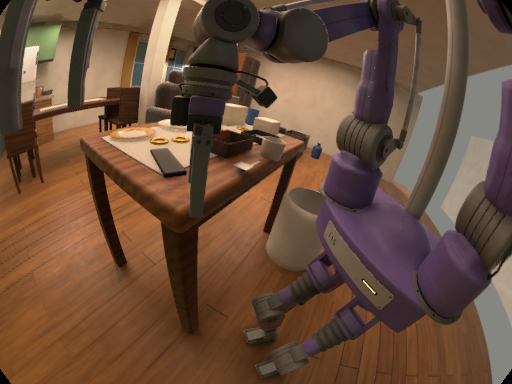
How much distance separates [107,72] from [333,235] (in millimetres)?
5770

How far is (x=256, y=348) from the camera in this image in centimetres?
71.6

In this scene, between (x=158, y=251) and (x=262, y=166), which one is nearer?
(x=262, y=166)

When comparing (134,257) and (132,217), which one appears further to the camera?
(132,217)

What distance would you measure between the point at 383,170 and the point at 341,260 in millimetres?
5345

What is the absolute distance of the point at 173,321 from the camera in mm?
739

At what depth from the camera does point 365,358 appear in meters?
0.66

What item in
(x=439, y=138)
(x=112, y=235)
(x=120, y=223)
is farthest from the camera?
(x=120, y=223)

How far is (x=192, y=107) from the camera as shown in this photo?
0.577 ft

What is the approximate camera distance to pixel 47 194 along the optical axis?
1072 mm

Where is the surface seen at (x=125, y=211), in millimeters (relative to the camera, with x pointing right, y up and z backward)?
(-1107, -165, -1319)

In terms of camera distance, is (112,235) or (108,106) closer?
(112,235)

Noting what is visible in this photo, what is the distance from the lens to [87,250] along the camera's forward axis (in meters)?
0.87

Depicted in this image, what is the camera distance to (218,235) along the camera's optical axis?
1.40 m

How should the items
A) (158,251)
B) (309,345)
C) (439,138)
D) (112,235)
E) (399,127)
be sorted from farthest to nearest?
(399,127) → (158,251) → (112,235) → (309,345) → (439,138)

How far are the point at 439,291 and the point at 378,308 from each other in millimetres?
129

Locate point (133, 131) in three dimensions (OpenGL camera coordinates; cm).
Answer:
(-52.3, 25.8, -65.4)

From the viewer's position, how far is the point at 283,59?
21.2 centimetres

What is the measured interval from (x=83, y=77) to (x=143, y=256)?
121.7 cm

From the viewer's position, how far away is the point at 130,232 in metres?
1.16

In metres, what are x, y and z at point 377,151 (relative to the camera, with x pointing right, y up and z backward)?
(0.269, 0.090, -0.348)

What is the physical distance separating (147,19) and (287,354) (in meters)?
5.64

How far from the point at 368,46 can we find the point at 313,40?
386.0cm
